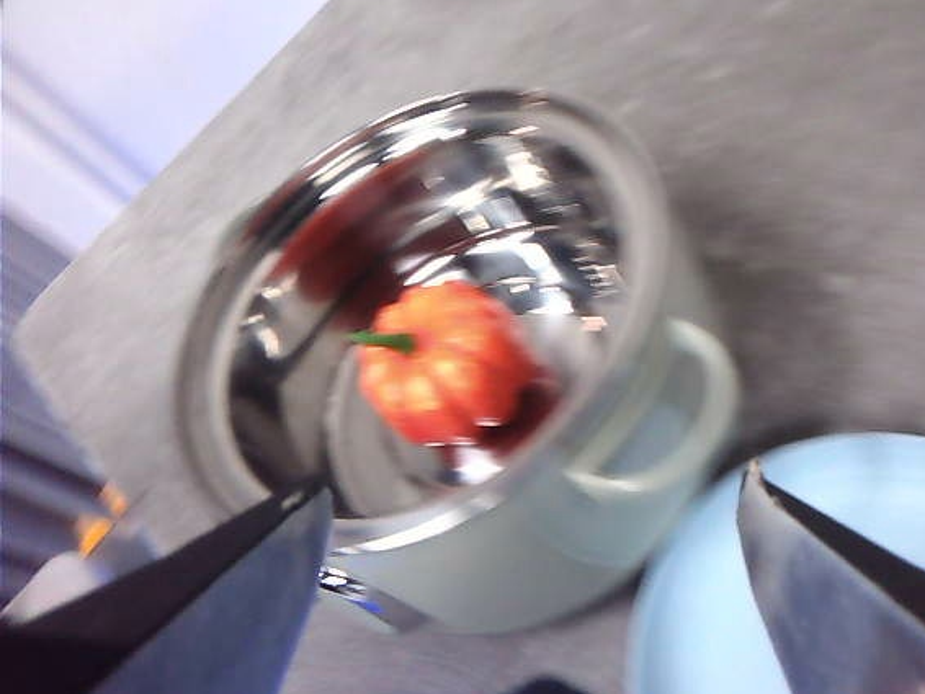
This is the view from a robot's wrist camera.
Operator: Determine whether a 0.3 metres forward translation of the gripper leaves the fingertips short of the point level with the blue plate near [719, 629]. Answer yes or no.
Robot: No.
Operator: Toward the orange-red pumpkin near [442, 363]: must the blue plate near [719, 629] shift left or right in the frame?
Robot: left
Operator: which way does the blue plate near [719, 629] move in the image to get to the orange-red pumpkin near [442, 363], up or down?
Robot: up
